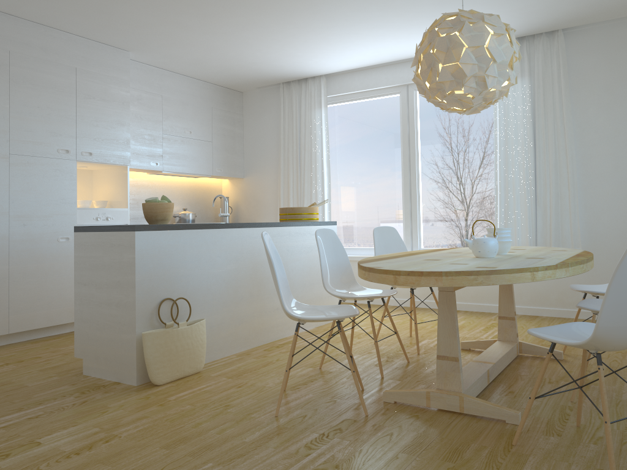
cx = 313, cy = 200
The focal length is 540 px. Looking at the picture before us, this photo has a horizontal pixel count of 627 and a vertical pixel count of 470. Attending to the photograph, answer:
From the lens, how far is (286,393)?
2989 millimetres

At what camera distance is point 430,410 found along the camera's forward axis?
2673 millimetres

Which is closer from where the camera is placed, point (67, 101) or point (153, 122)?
point (67, 101)

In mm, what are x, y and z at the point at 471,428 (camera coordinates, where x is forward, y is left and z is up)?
(2441, -713, -1024)

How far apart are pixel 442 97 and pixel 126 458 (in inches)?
97.4

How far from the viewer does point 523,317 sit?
5.12 m

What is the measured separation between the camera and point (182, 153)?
6287 mm

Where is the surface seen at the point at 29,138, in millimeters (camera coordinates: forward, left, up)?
(4549, 2387, 528)

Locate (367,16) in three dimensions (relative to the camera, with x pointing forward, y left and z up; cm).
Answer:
(465, -46, 159)

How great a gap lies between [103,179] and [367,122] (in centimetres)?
298

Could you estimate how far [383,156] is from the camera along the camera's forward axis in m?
6.23

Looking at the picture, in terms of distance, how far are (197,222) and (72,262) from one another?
2267 millimetres

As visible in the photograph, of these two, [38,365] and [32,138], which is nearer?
[38,365]

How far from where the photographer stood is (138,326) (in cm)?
322

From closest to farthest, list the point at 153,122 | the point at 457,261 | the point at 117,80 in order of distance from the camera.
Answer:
the point at 457,261 → the point at 117,80 → the point at 153,122

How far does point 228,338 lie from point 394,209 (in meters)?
2.87

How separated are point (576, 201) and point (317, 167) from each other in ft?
9.30

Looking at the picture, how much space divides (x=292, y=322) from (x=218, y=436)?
7.08 feet

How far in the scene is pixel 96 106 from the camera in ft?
16.8

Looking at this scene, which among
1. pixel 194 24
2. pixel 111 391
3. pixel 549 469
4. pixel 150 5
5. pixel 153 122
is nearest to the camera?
pixel 549 469

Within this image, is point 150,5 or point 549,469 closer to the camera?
point 549,469

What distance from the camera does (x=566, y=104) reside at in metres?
5.05

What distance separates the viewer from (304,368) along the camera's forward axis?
11.5ft
